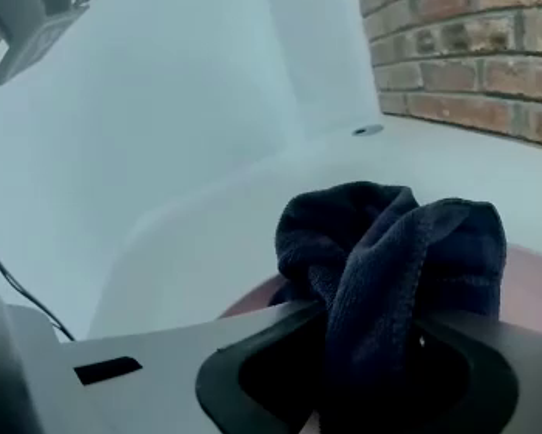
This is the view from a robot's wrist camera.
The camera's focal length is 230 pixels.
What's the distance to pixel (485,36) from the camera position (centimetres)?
The depth is 16 cm.
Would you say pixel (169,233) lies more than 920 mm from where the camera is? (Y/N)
N
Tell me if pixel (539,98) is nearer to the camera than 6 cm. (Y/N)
N
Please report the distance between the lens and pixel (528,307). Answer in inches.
Estimated at 3 in.
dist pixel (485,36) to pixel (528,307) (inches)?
Approximately 13 in.
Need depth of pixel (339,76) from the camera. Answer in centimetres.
44 cm.
